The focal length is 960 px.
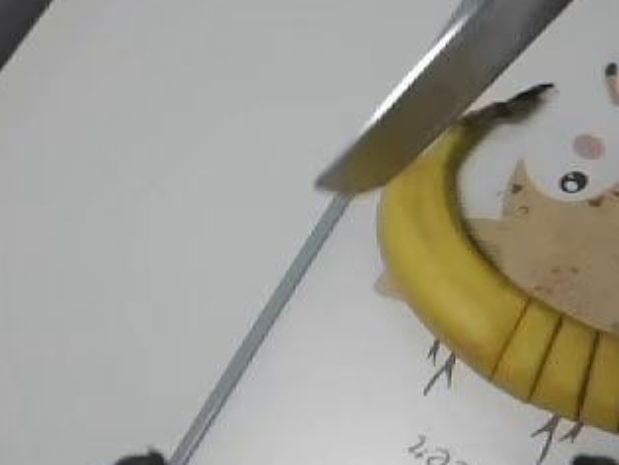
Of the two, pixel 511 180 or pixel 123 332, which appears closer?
pixel 511 180

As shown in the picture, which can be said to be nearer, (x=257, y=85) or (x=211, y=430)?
(x=211, y=430)

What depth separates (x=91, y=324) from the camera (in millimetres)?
458

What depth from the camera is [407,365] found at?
0.403m

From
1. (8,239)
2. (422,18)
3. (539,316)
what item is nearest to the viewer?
(539,316)

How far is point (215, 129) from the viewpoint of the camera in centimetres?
47.2

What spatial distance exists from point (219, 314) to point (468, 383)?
4.67 inches

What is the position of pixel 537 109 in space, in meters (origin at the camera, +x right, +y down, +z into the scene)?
(0.099, -0.054, 0.422)

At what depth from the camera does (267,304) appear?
434 mm

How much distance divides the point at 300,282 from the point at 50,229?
136 mm

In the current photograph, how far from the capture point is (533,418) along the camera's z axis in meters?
0.381

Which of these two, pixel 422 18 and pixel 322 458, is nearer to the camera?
pixel 322 458

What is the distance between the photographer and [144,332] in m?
0.449

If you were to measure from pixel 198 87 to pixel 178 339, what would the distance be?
127 mm

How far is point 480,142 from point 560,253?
0.062 m

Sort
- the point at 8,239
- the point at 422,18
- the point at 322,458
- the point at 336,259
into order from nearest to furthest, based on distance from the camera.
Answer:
the point at 322,458 → the point at 336,259 → the point at 422,18 → the point at 8,239

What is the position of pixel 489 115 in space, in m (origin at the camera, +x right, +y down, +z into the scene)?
(0.077, -0.050, 0.411)

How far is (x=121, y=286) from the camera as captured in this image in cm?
46.0

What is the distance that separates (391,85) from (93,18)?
6.62 inches

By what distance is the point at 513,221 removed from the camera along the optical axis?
40.8 centimetres

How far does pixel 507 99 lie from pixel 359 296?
0.109 m

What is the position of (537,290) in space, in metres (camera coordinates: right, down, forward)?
(0.094, 0.024, 0.395)

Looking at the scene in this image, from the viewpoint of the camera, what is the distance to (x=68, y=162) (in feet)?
1.612
